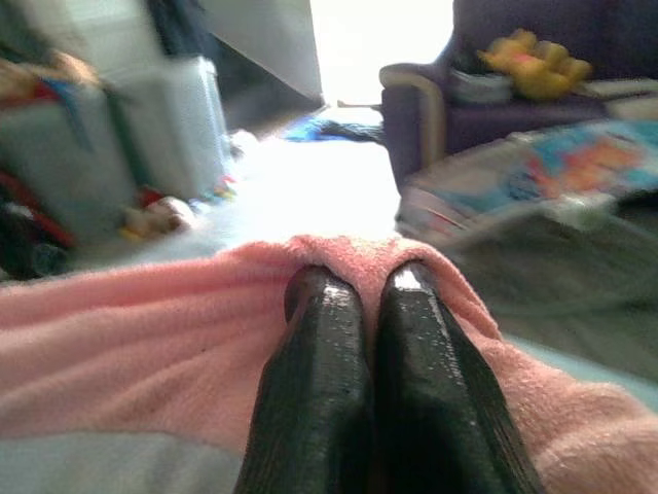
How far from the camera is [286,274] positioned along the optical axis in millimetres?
97

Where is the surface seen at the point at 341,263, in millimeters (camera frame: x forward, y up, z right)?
(81, -4, 2)

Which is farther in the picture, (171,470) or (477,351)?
(171,470)

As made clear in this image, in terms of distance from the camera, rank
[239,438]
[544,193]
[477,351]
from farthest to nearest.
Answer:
[544,193] > [239,438] > [477,351]

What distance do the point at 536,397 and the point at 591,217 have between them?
98.8 cm

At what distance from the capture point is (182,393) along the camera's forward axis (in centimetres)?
9.7

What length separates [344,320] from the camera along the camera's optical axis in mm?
67

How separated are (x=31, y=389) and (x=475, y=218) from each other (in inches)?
45.01

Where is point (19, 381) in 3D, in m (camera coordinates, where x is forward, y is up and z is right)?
(0.106, -0.035, -0.080)

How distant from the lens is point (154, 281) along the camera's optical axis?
0.113 meters

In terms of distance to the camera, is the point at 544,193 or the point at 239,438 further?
the point at 544,193

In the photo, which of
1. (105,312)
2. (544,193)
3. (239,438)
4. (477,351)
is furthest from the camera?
(544,193)

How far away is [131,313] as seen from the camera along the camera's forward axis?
10.9cm

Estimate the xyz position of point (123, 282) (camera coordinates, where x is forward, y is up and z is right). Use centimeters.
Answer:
(11.6, -1.1, -5.9)

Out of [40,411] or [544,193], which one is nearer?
[40,411]

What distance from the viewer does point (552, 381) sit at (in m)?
0.078

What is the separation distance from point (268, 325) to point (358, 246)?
34 mm

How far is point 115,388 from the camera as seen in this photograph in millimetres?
102

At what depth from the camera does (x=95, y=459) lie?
3.84 inches

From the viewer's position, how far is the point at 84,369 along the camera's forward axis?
0.105 meters

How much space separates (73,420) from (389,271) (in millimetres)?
86

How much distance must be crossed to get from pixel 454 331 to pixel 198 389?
6.2 centimetres

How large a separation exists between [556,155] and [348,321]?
4.165 ft
